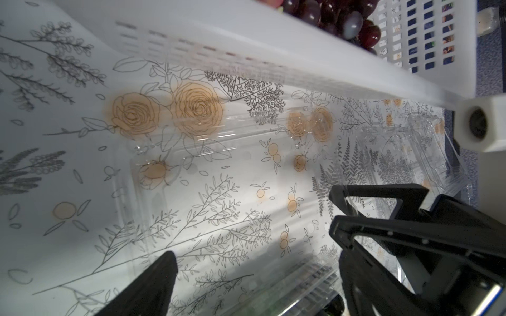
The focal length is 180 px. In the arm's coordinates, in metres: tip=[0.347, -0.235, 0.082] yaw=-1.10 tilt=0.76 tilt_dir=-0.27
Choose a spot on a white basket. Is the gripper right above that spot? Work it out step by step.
White basket: at (236, 37)
Where the gripper would land: (215, 226)
Error right in the image ≈ -0.034 m, ignoring height (the point only appears right of the landing spot because of the viewpoint)
Error up in the image ≈ 0.074 m
Image right, in the arm's axes = (cos(yaw), sin(yaw)) = (cos(-1.10), sin(-1.10)) = (0.454, -0.891)
Image up, in the arm's axes = (-sin(yaw), cos(yaw)) = (0.891, 0.454)
Move = error right × image right + error up × image up = -0.034 × (0.454, -0.891) + 0.074 × (0.891, 0.454) = (0.050, 0.064) m
Target = tip + move = (0.347, -0.235) + (0.050, 0.064) = (0.397, -0.171) m
Length of the move = √(0.050² + 0.064²) = 0.081 m
Lined up (within 0.02 m)? 0.081 ≥ 0.02, so no
